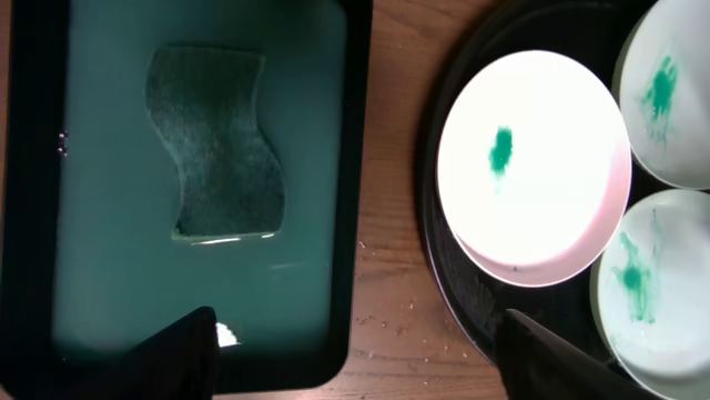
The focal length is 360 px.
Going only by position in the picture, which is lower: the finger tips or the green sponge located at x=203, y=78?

The finger tips.

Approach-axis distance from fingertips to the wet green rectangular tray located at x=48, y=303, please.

Approx. 3.8 inches.

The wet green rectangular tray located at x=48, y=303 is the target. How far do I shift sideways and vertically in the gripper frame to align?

Left by 7.4 inches, then down by 3.1 inches.

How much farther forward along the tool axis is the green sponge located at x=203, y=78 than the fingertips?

Approx. 6.7 inches.

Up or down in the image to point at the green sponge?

Up.

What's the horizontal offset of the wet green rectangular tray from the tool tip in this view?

Left by 7.4 inches.

